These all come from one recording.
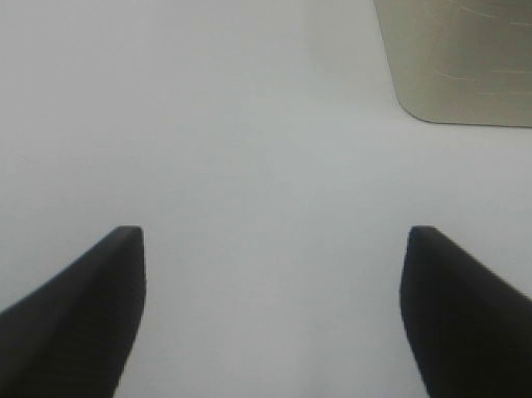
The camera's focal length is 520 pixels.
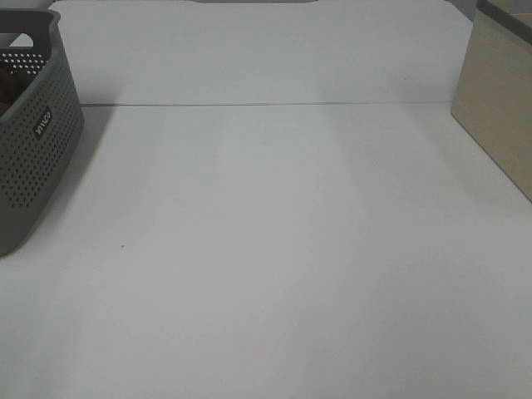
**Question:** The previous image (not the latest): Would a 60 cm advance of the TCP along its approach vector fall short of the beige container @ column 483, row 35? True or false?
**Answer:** False

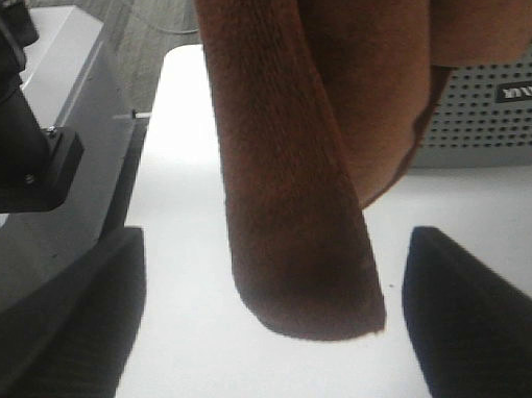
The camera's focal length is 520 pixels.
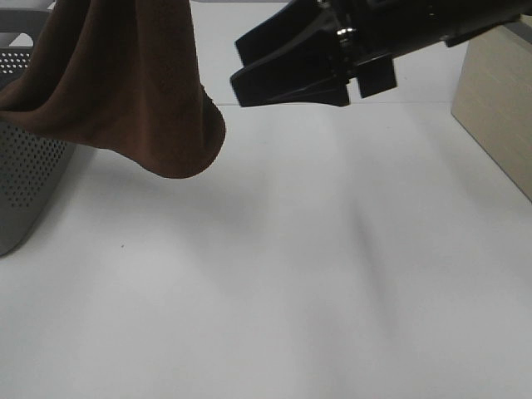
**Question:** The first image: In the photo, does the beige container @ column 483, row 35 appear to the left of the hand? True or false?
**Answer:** False

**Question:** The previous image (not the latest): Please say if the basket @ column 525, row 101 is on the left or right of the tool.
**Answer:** Right

